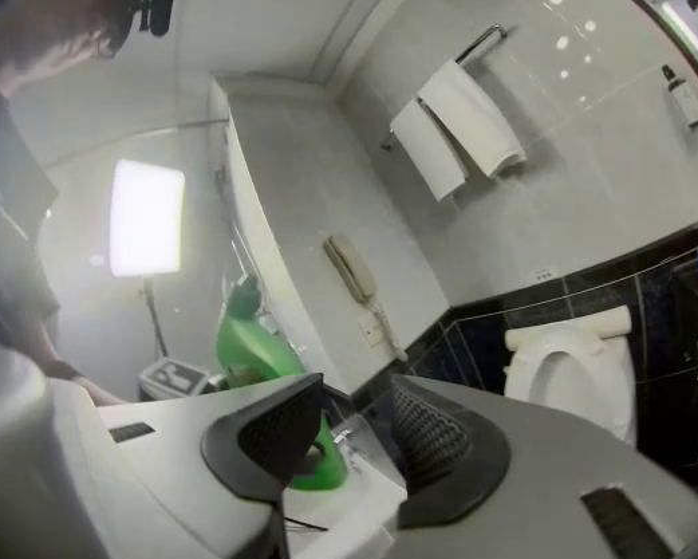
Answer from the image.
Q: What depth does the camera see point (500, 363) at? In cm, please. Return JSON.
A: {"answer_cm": 69.7}
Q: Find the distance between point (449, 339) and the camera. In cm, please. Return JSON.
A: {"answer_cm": 76.9}
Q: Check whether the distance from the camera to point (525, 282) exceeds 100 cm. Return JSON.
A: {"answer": false}
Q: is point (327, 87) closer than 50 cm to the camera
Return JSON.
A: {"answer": false}
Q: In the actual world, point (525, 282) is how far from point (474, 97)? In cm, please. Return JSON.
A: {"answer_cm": 60.1}
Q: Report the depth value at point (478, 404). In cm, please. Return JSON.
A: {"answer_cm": 6.3}
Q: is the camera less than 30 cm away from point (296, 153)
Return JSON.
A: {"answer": false}
